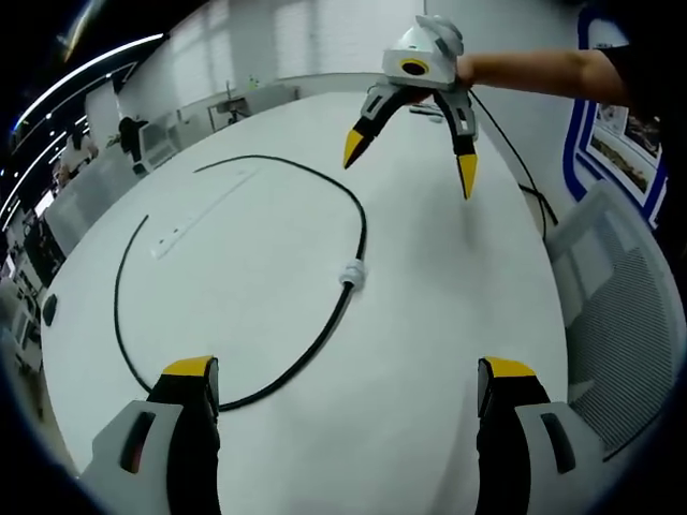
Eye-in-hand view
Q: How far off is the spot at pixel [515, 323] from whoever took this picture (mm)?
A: Approximately 189 mm.
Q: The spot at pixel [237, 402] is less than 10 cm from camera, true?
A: No.
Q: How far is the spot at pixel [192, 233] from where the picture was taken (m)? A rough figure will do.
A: Approximately 0.30 m.
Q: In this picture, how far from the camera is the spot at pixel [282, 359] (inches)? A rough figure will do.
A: Approximately 7 in.
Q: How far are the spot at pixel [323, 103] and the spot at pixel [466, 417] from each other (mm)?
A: Approximately 1428 mm.
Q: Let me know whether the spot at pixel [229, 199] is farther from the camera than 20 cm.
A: Yes.
